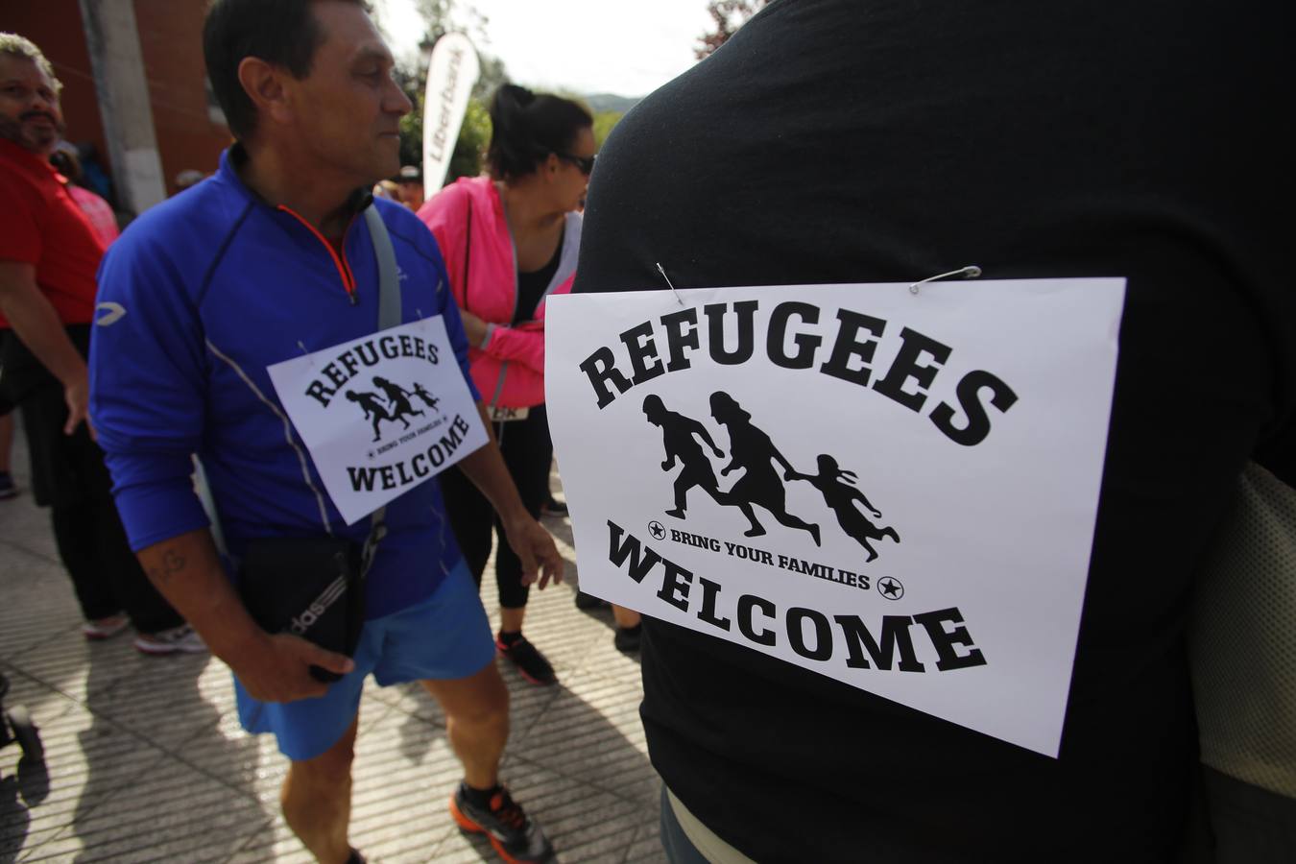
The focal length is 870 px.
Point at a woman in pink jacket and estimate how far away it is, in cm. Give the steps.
Position in the image: (507, 312)
Endpoints: (502, 649), (522, 89)
Span in pixels = √((522 - 502)² + (649 - 89)²) = 560 px
True span ≈ 135.4 cm
Depth = focal length · true span / span in pixels = 870 · 135.4 / 560 = 210.4 cm
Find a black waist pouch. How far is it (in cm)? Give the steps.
Position in the image: (306, 590)
Endpoints: (248, 544), (359, 634)
Span in pixels = √((359 - 248)² + (634 - 544)²) = 143 px
True span ≈ 21.6 cm
Depth = focal length · true span / span in pixels = 870 · 21.6 / 143 = 131.4 cm
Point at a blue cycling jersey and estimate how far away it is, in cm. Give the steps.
Position in the image: (219, 382)
Endpoints: (177, 196), (371, 615)
Span in pixels = √((371 - 177)² + (615 - 196)²) = 462 px
True span ≈ 67.8 cm
Depth = focal length · true span / span in pixels = 870 · 67.8 / 462 = 127.7 cm
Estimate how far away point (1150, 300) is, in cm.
60.4
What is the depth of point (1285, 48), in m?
0.591
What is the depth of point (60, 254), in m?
2.291
